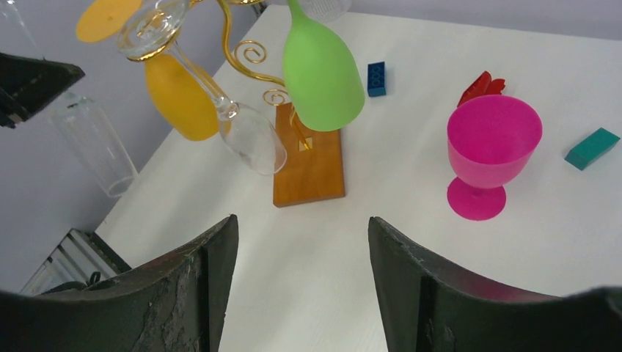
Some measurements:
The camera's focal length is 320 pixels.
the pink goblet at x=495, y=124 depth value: 33.9 cm
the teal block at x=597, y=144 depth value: 40.0 cm
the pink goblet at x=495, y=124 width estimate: 7.8 cm
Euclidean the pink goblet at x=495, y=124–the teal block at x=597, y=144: 17.9 cm
